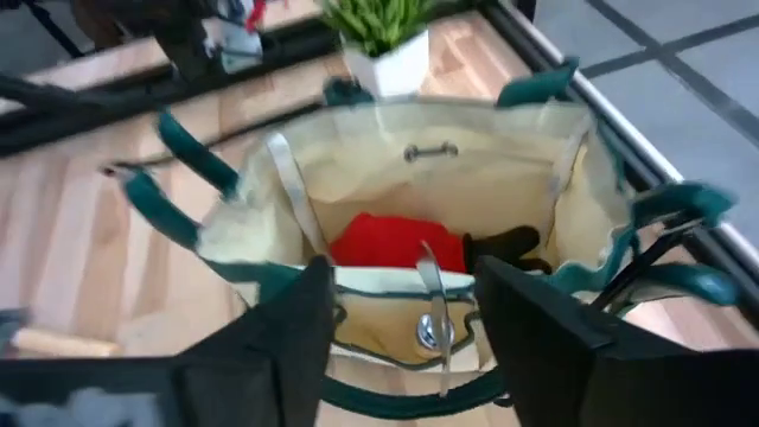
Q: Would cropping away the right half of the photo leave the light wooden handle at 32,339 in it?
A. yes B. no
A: A
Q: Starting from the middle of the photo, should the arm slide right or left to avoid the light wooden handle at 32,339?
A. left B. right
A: B
